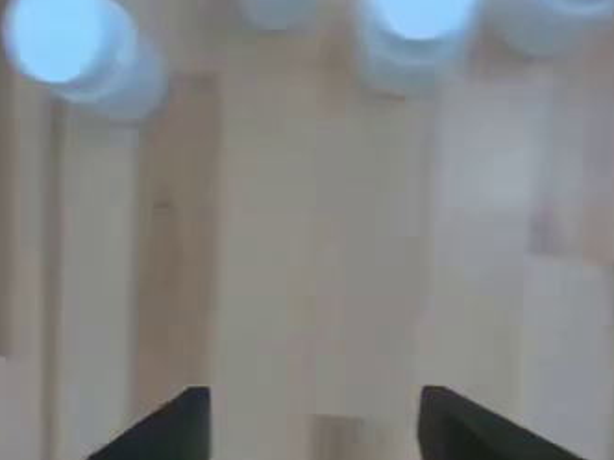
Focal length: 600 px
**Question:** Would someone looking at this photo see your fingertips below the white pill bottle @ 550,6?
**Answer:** yes

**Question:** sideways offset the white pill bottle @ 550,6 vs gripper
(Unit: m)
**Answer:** 0.087 metres right

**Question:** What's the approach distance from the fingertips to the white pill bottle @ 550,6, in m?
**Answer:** 0.129 metres

